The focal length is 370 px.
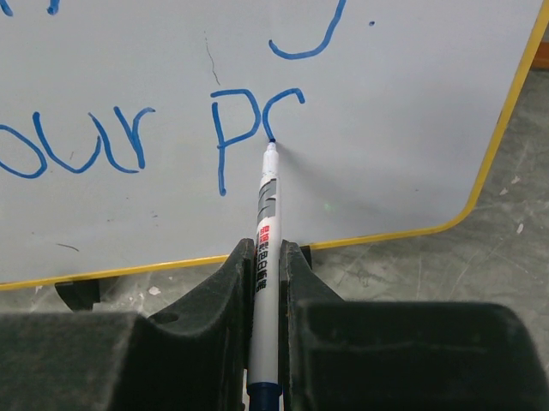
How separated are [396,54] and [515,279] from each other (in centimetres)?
21.4

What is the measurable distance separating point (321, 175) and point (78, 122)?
0.13m

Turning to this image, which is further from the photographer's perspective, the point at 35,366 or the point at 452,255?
the point at 452,255

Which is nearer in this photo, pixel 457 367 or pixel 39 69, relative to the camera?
pixel 457 367

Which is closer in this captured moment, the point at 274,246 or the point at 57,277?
the point at 274,246

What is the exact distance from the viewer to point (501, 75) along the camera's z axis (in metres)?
0.18

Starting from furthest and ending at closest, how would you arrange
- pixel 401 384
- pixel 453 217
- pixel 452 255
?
pixel 452 255 > pixel 453 217 > pixel 401 384

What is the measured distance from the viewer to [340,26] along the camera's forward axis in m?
0.16

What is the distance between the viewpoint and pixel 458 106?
0.634 ft

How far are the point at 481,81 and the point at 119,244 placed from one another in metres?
0.23

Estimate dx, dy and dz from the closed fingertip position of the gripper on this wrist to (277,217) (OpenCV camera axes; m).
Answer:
(0.002, -0.013, 0.005)

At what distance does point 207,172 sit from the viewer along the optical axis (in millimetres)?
210

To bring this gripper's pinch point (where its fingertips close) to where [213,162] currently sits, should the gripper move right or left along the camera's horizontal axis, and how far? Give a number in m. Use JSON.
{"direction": "left", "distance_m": 0.033}

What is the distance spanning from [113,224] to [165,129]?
7.8 cm

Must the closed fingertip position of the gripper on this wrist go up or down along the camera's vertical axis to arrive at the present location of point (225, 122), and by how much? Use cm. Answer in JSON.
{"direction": "up", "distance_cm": 6.0}

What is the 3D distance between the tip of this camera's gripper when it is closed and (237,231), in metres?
0.10

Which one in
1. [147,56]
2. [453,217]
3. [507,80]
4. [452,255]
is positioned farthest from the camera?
[452,255]

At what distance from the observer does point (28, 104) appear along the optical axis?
174mm

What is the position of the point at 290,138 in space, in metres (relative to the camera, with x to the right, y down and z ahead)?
(0.009, -0.036, 0.199)

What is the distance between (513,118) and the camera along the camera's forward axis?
0.988 ft

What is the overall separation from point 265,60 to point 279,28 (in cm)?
1.5

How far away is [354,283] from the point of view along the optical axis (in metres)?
0.28

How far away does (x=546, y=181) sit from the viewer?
0.963 feet

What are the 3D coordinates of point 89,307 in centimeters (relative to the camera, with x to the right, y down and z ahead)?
(-13.1, 7.3, 26.7)

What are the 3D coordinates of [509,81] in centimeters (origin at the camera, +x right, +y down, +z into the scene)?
(12.1, -6.4, 18.5)

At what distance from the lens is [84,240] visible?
0.24 meters

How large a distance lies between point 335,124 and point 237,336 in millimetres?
136
